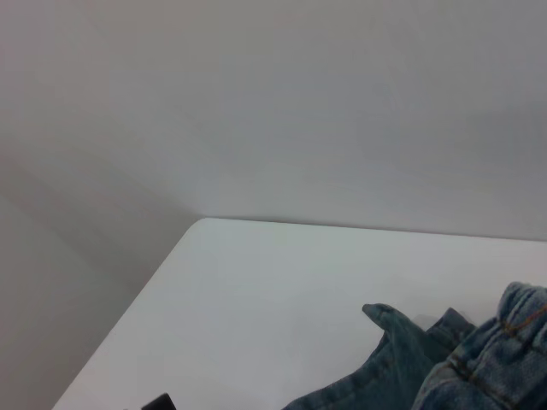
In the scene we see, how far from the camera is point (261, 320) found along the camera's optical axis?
20.22 inches

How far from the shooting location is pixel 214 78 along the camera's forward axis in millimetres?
423

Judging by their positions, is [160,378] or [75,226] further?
[75,226]

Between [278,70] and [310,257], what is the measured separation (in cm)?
22.4

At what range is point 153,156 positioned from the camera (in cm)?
63.2

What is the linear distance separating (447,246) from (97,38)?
355 mm

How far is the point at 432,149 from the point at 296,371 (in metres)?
0.22

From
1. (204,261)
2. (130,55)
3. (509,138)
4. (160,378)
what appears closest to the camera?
(509,138)

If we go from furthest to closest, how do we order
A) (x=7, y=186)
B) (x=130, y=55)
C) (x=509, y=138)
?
(x=7, y=186)
(x=130, y=55)
(x=509, y=138)

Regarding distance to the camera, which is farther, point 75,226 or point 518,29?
point 75,226

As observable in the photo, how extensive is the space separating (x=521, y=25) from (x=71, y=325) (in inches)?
45.90

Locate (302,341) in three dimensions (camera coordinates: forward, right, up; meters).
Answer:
(0.463, 0.020, -0.121)

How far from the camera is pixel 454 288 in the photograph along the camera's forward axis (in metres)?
0.41

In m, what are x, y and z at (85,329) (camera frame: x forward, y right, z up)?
(1.218, -0.451, -0.288)

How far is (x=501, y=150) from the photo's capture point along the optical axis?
1.079 feet

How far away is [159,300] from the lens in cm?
65.6

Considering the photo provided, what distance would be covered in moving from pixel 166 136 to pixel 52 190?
489 mm

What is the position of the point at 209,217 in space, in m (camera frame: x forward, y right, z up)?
(0.721, -0.097, -0.016)

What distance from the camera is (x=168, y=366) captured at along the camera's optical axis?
0.55m

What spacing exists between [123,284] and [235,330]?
827mm

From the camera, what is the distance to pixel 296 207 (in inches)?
21.88

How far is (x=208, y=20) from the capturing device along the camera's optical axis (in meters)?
0.36
